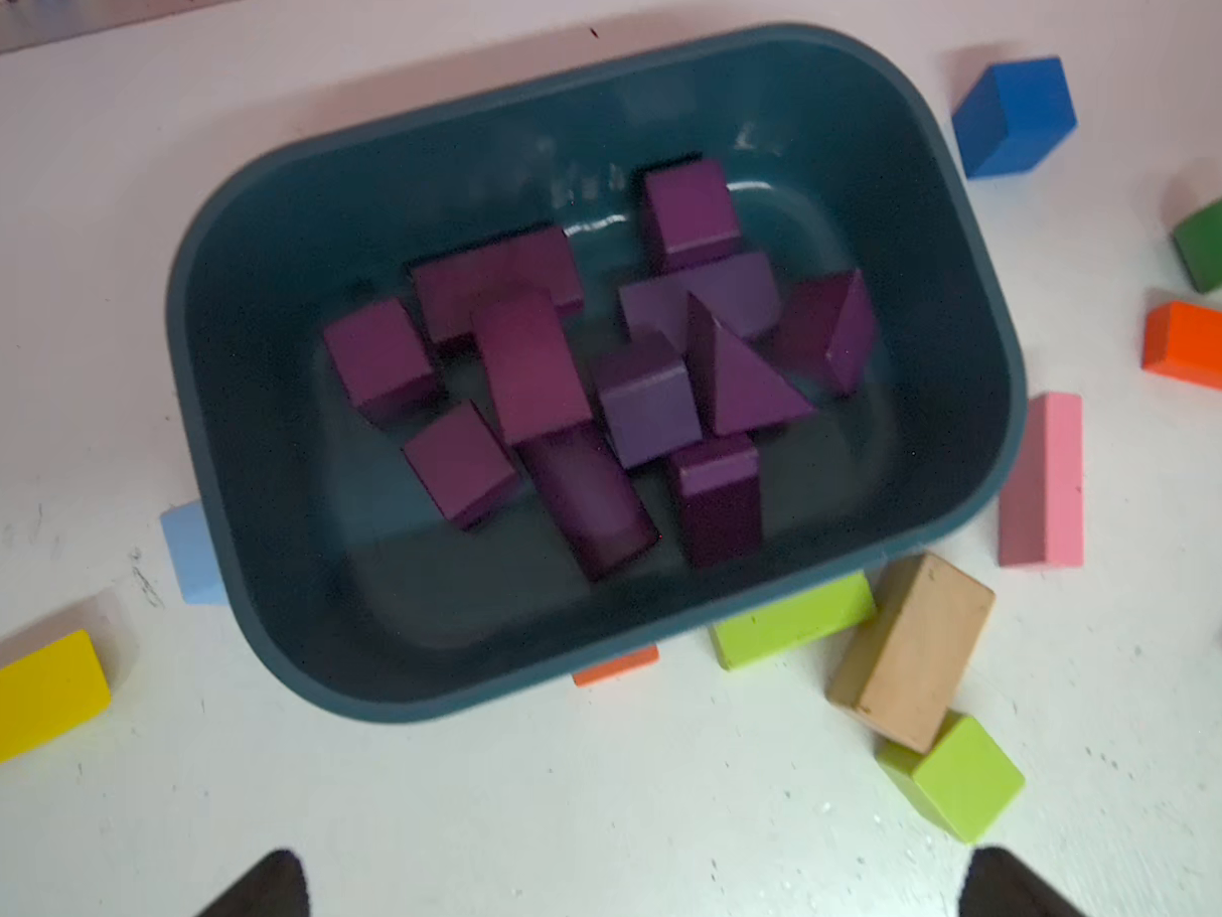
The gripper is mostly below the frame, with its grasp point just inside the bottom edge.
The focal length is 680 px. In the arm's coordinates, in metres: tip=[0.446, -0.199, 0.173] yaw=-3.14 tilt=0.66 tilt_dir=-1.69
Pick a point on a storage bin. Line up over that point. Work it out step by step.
Storage bin: pixel (282, 261)
Going straight down, the gripper lands at: (594, 740)
Gap right in the image ≈ -0.109 m
Gap up in the image ≈ 0.152 m
Image right, in the arm's axes = (cos(yaw), sin(yaw)) = (cos(-3.14), sin(-3.14)) = (-1.000, -0.002)
Image up, in the arm's axes = (-sin(yaw), cos(yaw)) = (0.002, -1.000)
Move = gap right · image right + gap up · image up = -0.109 · (-1.000, -0.002) + 0.152 · (0.002, -1.000) = (0.109, -0.152) m
Target = tip + move = (0.446, -0.199) + (0.109, -0.152) = (0.555, -0.351) m
Length of the move = √(0.109² + (-0.152)²) = 0.187 m
Already lined up (within 0.02 m)? 0.187 ≥ 0.02, so no
